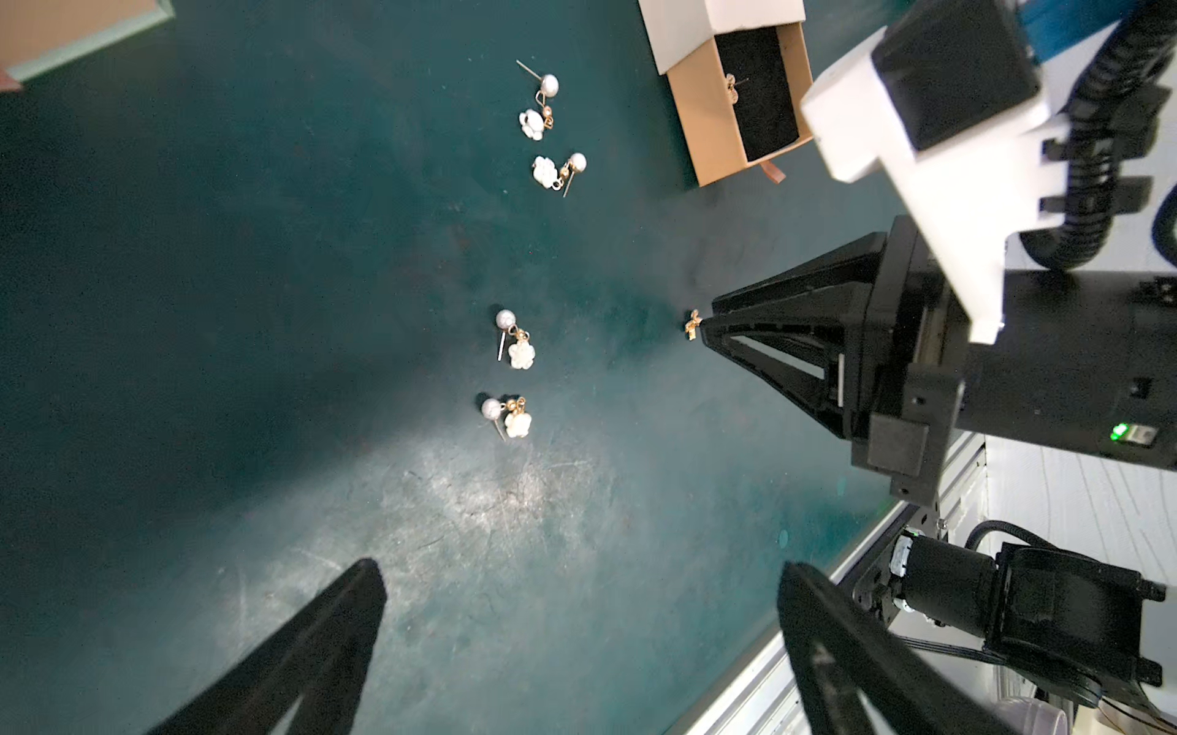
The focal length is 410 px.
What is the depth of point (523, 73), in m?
0.17
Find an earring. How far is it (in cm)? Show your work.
Pixel: (521, 353)
Endpoints: (514, 314), (517, 368)
Size in the image = sqrt((517 - 514)**2 + (368 - 314)**2) = 54 px
Physical size ~ 2.1 cm
Distance = focal length * physical size / size in the image = 410 * 2.1 / 54 = 15.9 cm
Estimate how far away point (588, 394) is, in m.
0.19
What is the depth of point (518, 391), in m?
0.17
